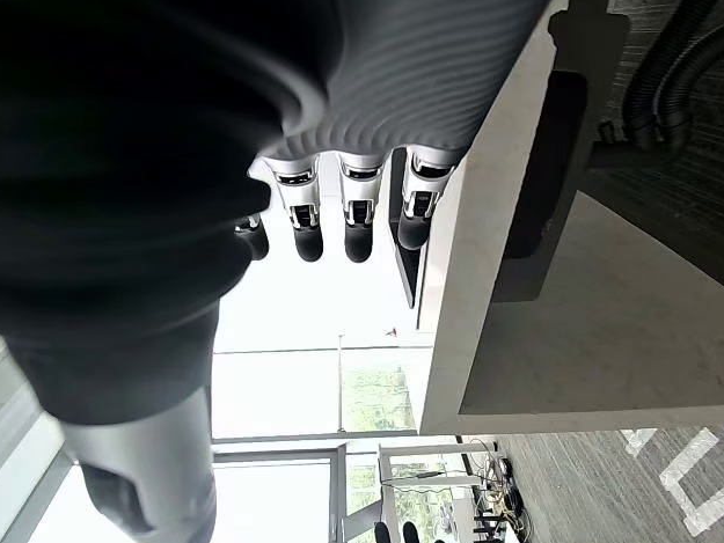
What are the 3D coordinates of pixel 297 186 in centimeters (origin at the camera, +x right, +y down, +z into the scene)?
(-2.7, -3.5, 15.3)

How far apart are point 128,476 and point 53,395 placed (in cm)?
2.0

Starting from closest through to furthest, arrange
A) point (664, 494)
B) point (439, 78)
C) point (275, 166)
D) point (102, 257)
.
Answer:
point (102, 257) → point (439, 78) → point (275, 166) → point (664, 494)

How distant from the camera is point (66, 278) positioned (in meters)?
0.049

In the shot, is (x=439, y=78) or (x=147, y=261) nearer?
(x=147, y=261)

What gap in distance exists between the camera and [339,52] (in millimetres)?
65

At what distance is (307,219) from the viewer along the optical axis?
172mm

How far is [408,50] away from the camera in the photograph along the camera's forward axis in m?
0.067

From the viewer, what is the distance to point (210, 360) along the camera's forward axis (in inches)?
2.67

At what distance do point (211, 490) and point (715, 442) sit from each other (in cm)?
122.4

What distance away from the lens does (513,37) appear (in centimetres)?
7.2

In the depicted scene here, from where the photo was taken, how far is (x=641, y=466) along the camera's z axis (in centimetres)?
109.4

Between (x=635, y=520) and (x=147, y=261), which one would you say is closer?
(x=147, y=261)

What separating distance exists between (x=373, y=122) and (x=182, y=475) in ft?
0.273

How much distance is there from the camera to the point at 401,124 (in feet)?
0.283

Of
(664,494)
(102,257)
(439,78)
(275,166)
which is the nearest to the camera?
(102,257)

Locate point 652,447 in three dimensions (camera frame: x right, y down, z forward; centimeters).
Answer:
(83.5, 50.7, 105.3)

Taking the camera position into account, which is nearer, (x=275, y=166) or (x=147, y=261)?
(x=147, y=261)

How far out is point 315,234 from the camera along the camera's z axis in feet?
0.602

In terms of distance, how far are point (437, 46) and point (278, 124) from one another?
0.031 metres

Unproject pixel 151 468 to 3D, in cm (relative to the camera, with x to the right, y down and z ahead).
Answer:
(-3.8, 3.5, 6.2)

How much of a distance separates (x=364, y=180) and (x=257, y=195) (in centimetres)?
8.8

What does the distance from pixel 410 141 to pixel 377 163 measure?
0.042m
